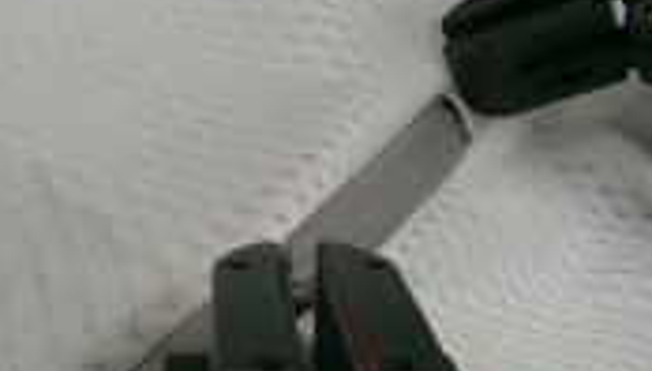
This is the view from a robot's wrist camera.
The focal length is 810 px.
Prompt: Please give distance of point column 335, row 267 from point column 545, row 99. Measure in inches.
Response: About 5.1 inches

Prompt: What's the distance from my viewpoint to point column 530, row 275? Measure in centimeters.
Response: About 20.4 centimeters

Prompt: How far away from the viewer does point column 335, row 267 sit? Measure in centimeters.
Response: About 10.6 centimeters

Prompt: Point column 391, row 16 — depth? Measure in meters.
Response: About 0.232 meters

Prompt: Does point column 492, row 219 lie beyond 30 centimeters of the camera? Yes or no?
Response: No

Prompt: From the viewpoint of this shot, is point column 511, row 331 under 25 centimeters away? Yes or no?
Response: Yes

